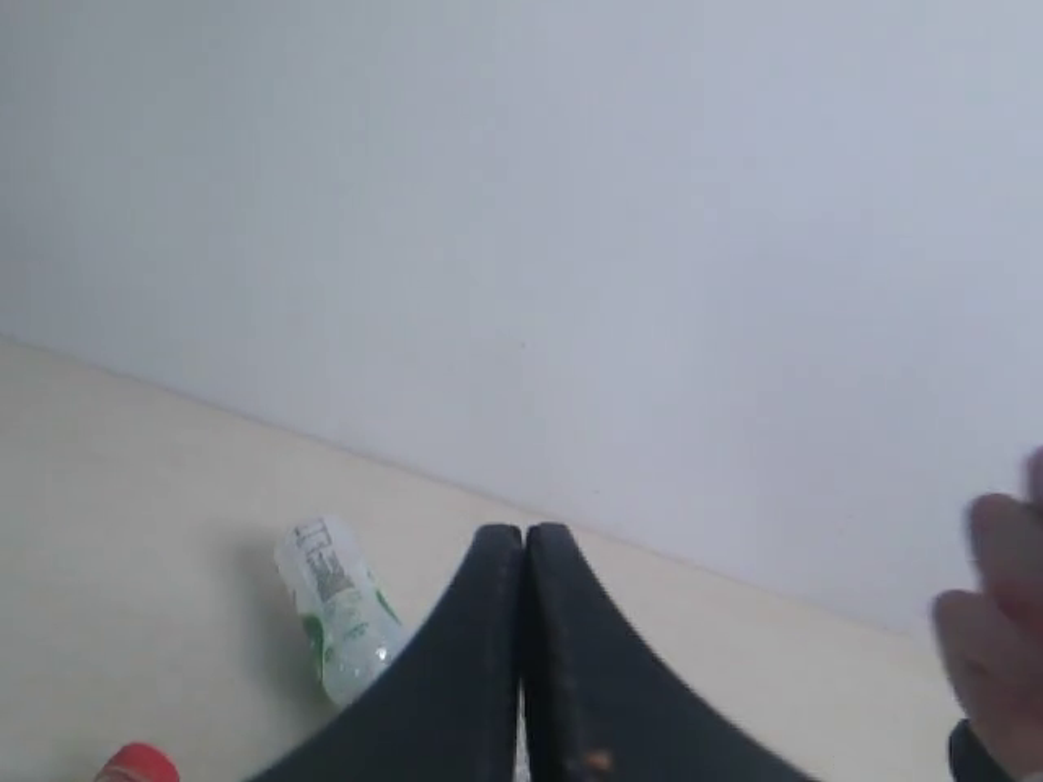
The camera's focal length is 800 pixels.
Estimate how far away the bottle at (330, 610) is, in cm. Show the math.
True size ≈ 5.5 cm
Edges: (303, 624), (377, 587)
Size in the image = √((377 - 303)² + (624 - 587)²) = 83 px
Depth = focal length × true size / size in the image = 800 × 5.5 / 83 = 53.0 cm
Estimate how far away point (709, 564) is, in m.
0.74
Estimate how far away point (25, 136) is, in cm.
81.6
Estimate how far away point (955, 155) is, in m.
0.54
